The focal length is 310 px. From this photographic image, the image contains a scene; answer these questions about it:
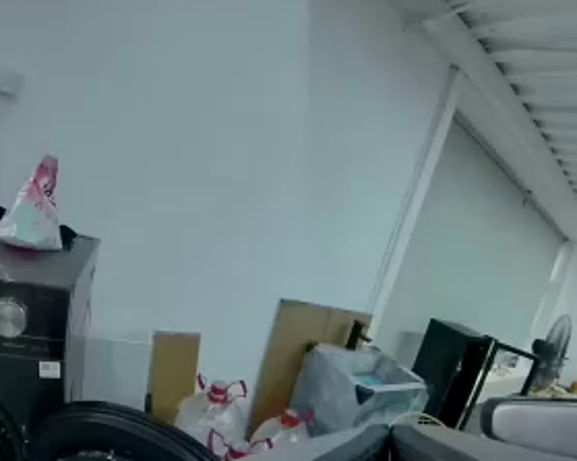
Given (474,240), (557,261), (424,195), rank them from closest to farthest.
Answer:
(424,195) → (474,240) → (557,261)

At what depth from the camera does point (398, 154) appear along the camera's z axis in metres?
1.717

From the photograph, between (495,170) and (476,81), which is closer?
(476,81)

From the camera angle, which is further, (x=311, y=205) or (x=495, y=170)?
(x=495, y=170)

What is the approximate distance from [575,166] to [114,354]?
3.801 metres

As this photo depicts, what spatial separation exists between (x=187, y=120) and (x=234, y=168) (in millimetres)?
268

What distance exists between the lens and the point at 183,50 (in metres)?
1.200

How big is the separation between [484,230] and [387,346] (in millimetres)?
1422

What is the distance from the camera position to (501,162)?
240.1 cm

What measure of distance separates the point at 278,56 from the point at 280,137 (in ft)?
1.182

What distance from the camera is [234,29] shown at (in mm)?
1261

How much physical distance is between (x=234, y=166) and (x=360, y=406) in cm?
113.8

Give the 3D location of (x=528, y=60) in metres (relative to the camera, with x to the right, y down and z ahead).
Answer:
(1.468, -1.196, 1.552)

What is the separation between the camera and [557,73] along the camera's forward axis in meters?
1.457

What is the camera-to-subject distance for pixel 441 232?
7.039 ft

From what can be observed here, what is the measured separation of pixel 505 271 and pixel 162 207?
3163 mm

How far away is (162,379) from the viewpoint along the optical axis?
1.295 meters

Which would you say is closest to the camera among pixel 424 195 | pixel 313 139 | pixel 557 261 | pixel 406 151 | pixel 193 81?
pixel 193 81

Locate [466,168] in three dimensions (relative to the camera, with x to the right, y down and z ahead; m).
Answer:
(1.368, -0.534, 2.195)

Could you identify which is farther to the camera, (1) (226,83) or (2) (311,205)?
(2) (311,205)

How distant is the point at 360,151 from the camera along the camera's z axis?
160.9 cm

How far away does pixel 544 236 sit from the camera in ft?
10.341

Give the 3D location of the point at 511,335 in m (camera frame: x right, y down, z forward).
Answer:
(2.761, 1.311, 3.093)
